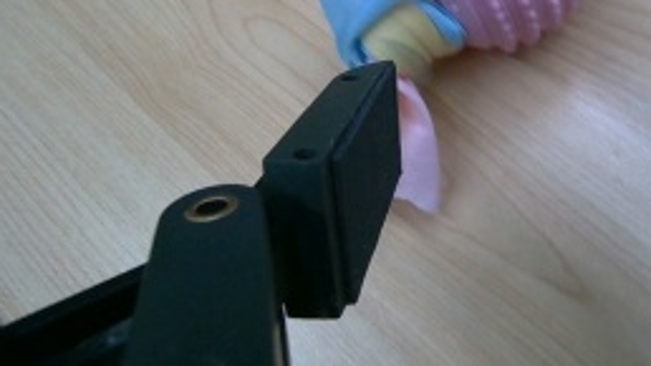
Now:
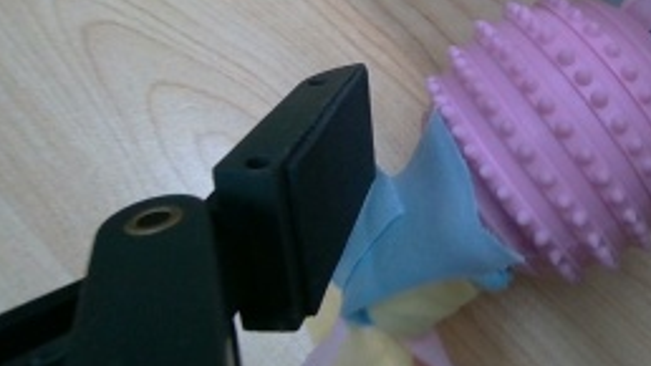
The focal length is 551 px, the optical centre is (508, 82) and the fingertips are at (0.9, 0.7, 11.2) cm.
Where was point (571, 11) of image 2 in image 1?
out of view
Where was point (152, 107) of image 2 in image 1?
[213, 5]
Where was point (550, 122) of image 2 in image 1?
out of view
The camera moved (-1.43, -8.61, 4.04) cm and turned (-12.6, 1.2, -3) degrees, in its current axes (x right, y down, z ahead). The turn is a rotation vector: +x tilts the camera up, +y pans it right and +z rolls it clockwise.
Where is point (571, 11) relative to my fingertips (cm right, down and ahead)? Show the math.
Match in image 1: out of view, so can't triangulate
Depth ≈ 10.0 cm
Right of the camera = (x - centre x) * depth / focal length = (571 - 508) * 10.0 / 551 = 1.1 cm
Down from the camera = (y - centre y) * depth / focal length = (11 - 82) * 10.0 / 551 = -1.3 cm
Offset = (right, down, depth) - fingertips = (1.1, -1.3, 10.0) - (0.9, 0.7, 11.2) = (0.2, -2.0, -1.2) cm
Would closing now pinch that exact spot? no
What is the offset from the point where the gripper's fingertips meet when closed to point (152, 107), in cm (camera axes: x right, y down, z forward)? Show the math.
Match in image 1: (213, 5)
Lens distortion: small
Without the rotation = (213, 5) rotated by (12.6, -1.2, 3) degrees = (187, -144)
Disparity in y = -144 - 107 = -251 px
Pixels from centre = -144 - 82 = -226 px
Depth = (focal length * move down - pixels from centre * move ahead) / disparity = (551 * (-8.61) - (-226) * 4.04) / (-251) = (-4744.11 - (-913.04)) / (-251) = -3831.07 / (-251) = 15.3 cm
Right of the camera = (x - centre x) * depth / focal length = (152 - 508) * 15.3 / 551 = -9.9 cm
Down from the camera = (y - centre y) * depth / focal length = (107 - 82) * 15.3 / 551 = 0.7 cm
Offset = (right, down, depth) - fingertips = (-9.9, 0.7, 15.3) - (0.9, 0.7, 11.2) = (-10.8, 0.0, 4.1) cm
Would closing now pinch that exact spot? no
